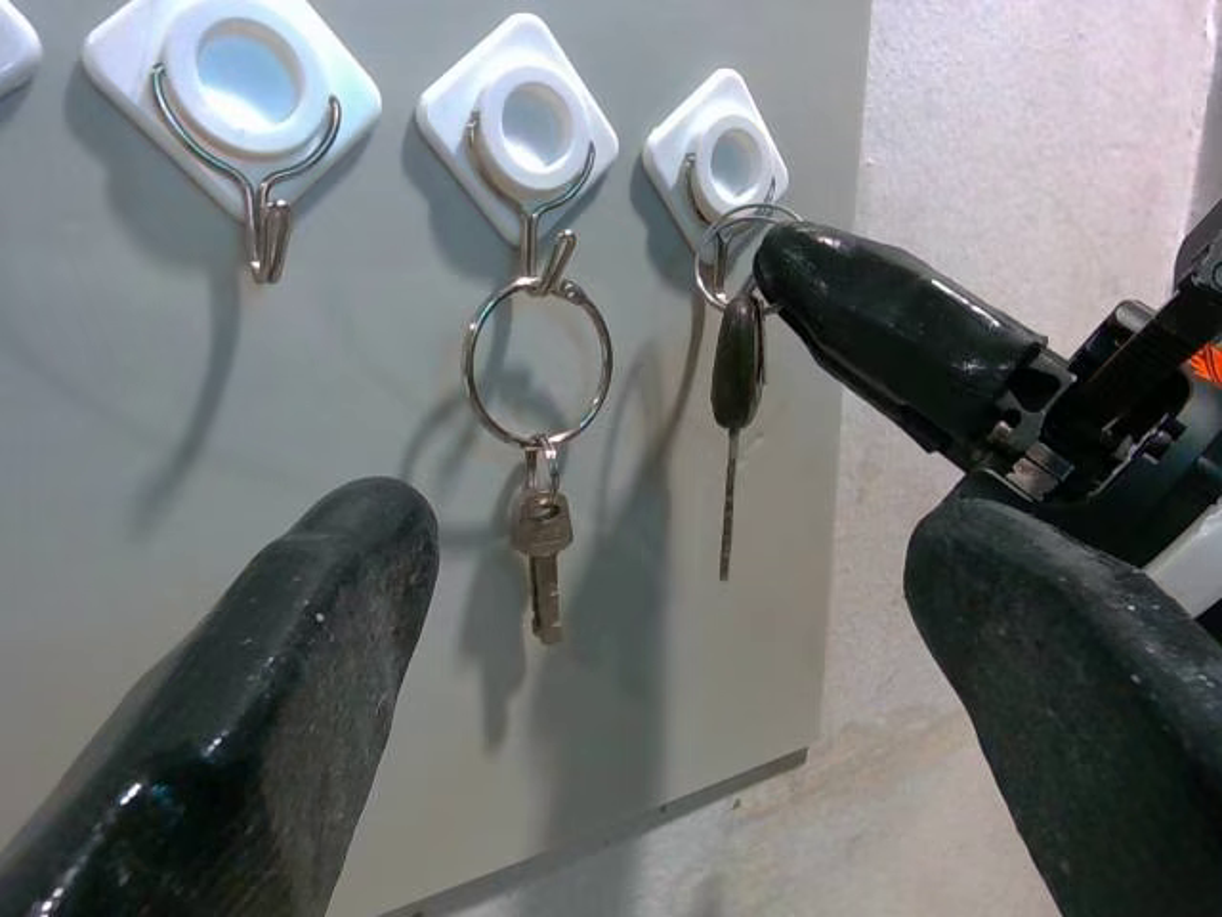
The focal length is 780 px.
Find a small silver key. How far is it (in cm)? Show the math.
Pixel: (541, 533)
Edge pixels: (532, 623), (546, 492)
Span in the image = sqrt((546 - 532)^2 + (623 - 492)^2) = 132 px
True span: about 3.6 cm
Distance = focal length * true span / span in the image = 780 * 3.6 / 132 = 21.3 cm
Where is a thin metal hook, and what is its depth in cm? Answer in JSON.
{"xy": [270, 218], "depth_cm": 16.2}
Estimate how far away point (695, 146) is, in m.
0.215
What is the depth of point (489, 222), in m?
0.191
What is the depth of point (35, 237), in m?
0.144
